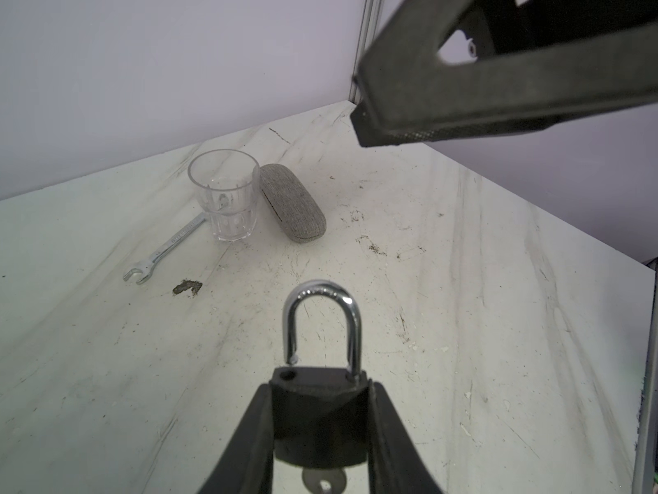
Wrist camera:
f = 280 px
How far does the wrench at (165, 250) lie from the point of view of this shot? Measure in cm.

I'd estimate 35 cm.

How far does the black padlock at (319, 411) lie from the point of view of this shot? Measure in cm.

I'd estimate 9 cm.

How far does the grey case at (292, 203) lie from the point of view of this shot? Measure in cm.

I'd estimate 39 cm.

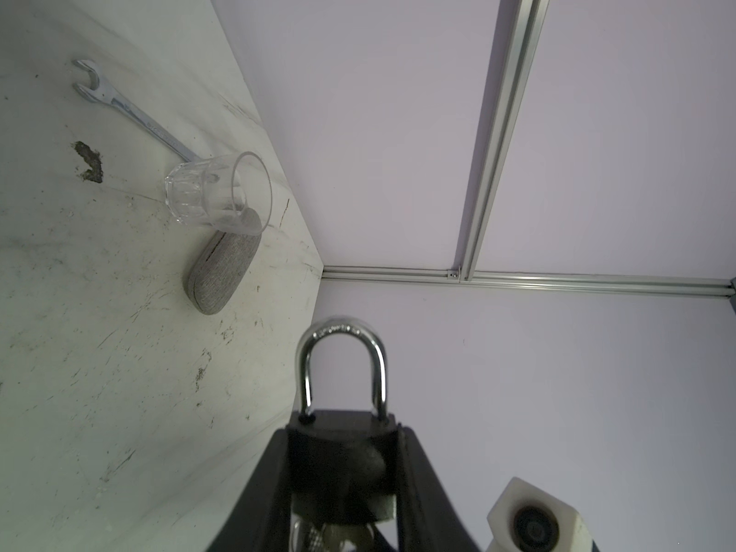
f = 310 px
How far does the spot at pixel (612, 55) lie from the point of view of this shot? Measure in cm.

I'd estimate 40 cm.

How far does the spot at pixel (406, 252) lie from the point of view of this shot? Measure in cm.

I'd estimate 81 cm.

How far does the wrench at (135, 114) lie from the point of view of this shot? Measure in cm.

I'd estimate 28 cm.

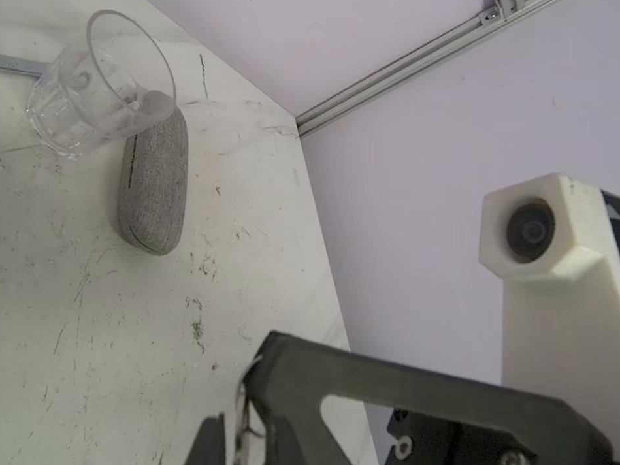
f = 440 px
How far does the grey case at (156, 187) lie from the point of view of this shot? Measure in cm.

I'd estimate 36 cm.

How far does the spot at pixel (438, 285) lie from the point of view of this shot? Measure in cm.

I'd estimate 73 cm.

How far does the spot at pixel (360, 83) lie from the point of view of this shot? Measure in cm.

I'd estimate 81 cm.

